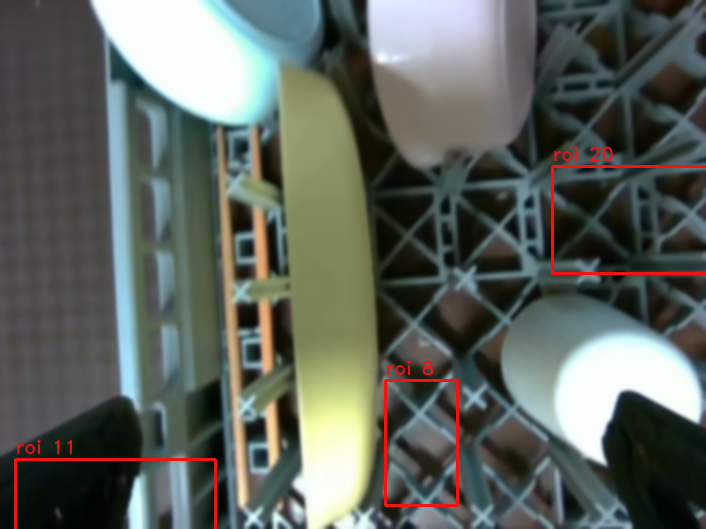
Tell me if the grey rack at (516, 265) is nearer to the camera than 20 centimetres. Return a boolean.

false

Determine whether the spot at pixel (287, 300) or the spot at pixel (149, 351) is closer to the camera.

the spot at pixel (149, 351)

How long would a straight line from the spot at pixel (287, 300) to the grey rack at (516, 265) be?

15.0 centimetres

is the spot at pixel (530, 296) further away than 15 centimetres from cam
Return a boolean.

true

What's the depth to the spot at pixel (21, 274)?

34.9 centimetres

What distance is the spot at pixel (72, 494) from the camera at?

7.8 centimetres

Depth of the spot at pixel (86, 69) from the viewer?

34.2 centimetres

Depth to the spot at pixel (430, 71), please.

19.5 centimetres

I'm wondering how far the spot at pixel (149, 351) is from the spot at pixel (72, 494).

17.2 centimetres

